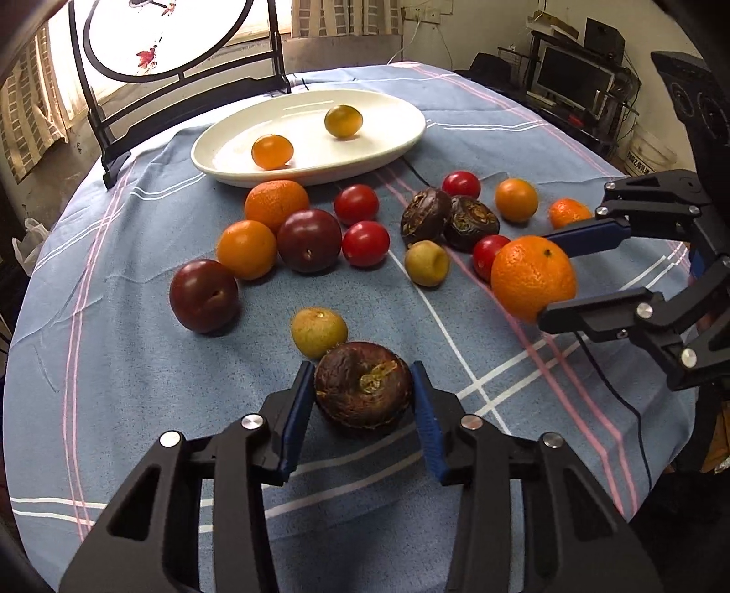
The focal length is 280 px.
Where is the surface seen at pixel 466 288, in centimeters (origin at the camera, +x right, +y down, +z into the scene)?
(6.4, -0.7, 16.1)

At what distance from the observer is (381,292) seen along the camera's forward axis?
16.0cm

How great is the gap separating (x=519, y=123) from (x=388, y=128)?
25.5cm

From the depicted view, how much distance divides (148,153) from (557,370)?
0.580 metres

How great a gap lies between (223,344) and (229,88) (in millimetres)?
466

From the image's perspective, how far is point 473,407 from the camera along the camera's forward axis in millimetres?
121

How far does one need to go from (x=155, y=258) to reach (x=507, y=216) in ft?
0.942

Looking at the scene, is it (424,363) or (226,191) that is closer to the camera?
(424,363)

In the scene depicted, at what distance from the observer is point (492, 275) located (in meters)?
0.120

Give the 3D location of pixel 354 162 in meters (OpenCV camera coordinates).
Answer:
(-0.005, -0.101, 0.189)

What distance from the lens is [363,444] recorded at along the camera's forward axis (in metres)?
0.113

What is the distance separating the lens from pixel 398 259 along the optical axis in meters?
0.178

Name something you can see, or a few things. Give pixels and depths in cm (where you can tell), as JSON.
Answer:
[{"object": "dark brown fruit", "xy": [362, 385], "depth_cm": 10.5}, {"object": "desk", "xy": [136, 387], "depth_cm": 12.0}, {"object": "white plate", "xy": [397, 136]}]

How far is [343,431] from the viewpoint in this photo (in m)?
0.117

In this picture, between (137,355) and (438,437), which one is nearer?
(438,437)

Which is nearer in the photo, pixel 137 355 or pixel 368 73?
pixel 137 355

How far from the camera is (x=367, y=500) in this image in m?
0.097

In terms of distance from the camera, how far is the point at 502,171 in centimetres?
22.4
